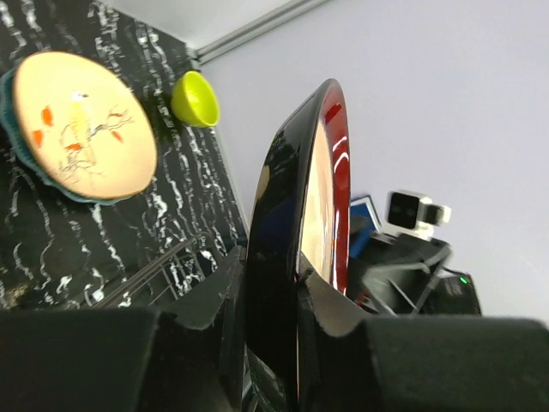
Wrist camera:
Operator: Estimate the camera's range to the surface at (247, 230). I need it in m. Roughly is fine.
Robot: roughly 0.82 meters
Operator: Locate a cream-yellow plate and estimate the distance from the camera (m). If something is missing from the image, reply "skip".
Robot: (81, 129), 0.43 meters
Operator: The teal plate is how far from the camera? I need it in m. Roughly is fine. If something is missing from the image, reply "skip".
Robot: roughly 0.36 meters
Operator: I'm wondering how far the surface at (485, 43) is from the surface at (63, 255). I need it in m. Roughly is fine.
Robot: roughly 0.82 meters
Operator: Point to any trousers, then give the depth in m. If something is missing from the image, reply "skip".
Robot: skip
